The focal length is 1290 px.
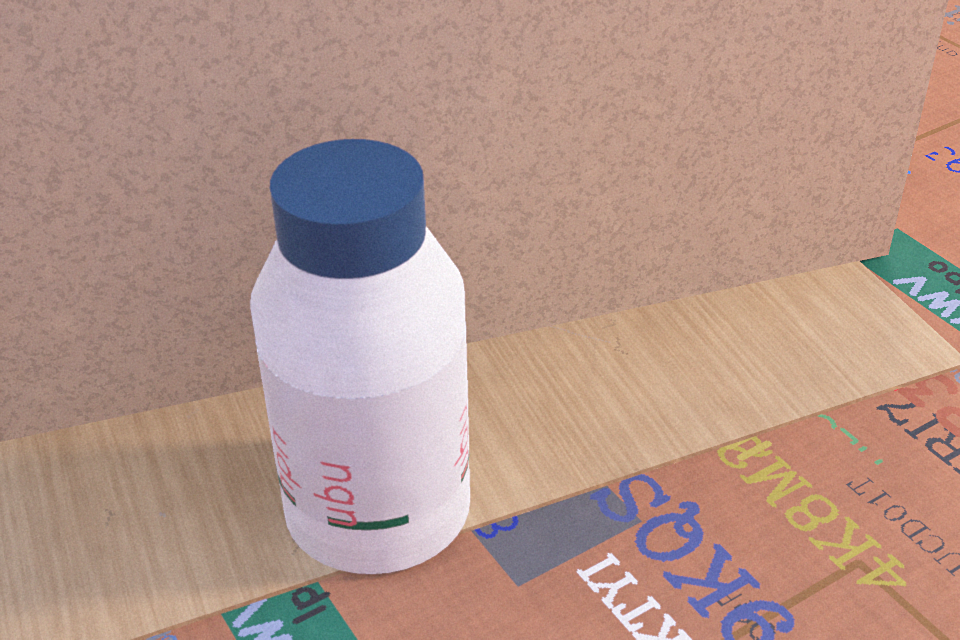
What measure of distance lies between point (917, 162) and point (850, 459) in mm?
144

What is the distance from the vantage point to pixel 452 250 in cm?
33.3

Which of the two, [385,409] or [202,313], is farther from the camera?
[202,313]

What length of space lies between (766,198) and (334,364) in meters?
0.154

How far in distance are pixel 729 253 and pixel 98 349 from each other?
0.567 ft

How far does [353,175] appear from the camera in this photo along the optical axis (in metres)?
0.252

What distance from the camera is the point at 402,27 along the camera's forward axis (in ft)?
0.950

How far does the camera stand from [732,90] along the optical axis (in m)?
0.328

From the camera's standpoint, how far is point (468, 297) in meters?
0.345

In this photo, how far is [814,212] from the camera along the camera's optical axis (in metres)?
0.363

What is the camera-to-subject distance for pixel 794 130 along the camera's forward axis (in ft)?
1.124

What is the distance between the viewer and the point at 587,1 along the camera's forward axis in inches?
11.80

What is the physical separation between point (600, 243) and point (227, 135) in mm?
107

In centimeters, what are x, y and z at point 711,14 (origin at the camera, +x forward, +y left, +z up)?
(31.2, -5.6, 7.4)

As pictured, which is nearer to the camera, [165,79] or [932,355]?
[165,79]

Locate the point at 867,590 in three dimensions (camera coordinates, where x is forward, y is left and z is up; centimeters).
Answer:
(28.9, -8.7, -6.1)
